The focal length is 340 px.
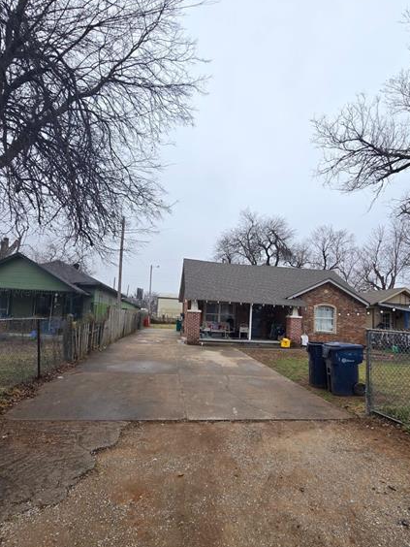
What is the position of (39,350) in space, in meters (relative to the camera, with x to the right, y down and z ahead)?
(-3.81, 1.81, 7.74)

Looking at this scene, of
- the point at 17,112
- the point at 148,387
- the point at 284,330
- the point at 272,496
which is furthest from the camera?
the point at 284,330

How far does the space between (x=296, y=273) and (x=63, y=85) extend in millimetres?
19401

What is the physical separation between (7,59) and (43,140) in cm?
113

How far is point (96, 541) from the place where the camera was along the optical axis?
7.66ft

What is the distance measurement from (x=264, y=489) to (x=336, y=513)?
68cm

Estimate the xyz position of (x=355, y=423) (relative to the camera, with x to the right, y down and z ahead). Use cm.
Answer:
(244, 244, 520)

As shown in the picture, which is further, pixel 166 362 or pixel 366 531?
pixel 166 362

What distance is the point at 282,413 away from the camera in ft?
18.3

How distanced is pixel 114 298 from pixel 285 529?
2950 cm

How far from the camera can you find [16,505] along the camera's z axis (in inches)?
109

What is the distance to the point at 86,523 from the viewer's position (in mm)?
2544

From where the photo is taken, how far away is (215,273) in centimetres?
2150

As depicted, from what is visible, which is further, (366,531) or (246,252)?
(246,252)

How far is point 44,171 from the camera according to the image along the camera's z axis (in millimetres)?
5792

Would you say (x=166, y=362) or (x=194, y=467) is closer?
(x=194, y=467)

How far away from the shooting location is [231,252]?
4427cm

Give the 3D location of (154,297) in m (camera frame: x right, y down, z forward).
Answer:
(-11.19, 5.62, 75.30)

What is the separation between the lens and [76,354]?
410 inches

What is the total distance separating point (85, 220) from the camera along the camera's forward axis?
21.6ft

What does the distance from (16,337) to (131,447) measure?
7.37m

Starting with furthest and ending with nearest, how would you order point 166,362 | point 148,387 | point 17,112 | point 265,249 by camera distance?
point 265,249 → point 166,362 → point 148,387 → point 17,112

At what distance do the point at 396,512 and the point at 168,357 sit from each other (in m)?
9.91
